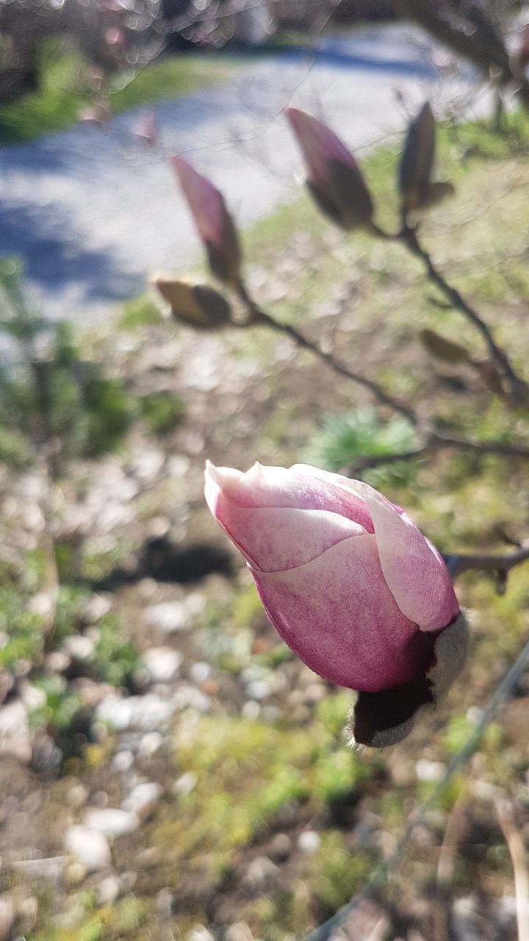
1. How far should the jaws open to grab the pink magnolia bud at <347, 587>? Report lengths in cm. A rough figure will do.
Just about 4 centimeters.
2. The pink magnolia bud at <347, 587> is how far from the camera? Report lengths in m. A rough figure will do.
It's 0.23 meters away.
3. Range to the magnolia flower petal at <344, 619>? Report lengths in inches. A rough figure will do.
Its depth is about 9 inches.
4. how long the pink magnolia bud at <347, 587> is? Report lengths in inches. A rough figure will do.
Estimated 3 inches.
